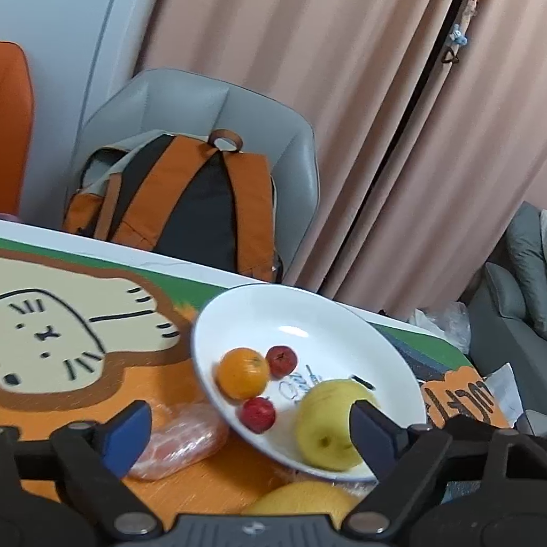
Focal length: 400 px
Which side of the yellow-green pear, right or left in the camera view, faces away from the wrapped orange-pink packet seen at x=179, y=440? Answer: right
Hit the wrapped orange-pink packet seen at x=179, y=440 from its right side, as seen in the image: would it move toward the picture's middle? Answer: no
